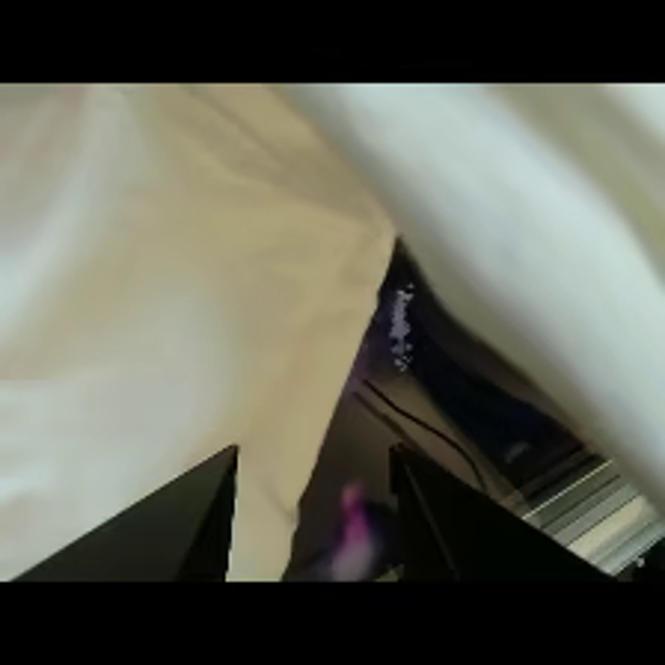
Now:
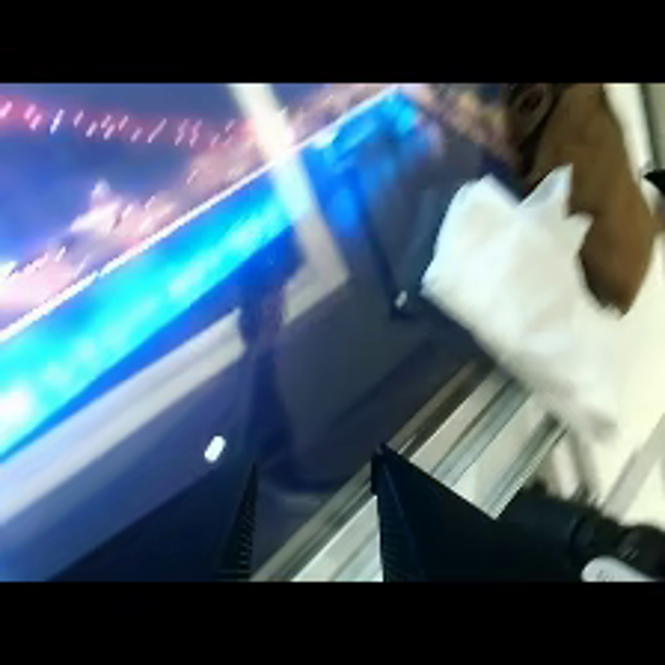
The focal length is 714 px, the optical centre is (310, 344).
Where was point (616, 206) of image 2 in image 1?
out of view
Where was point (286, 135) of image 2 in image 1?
out of view
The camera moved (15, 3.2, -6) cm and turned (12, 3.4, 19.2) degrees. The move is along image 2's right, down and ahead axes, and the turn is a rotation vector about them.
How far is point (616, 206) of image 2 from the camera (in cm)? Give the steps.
In image 1: out of view, so can't triangulate
Depth ≈ 71.7 cm
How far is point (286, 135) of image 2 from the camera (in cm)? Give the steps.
In image 1: out of view, so can't triangulate
Depth ≈ 46.5 cm
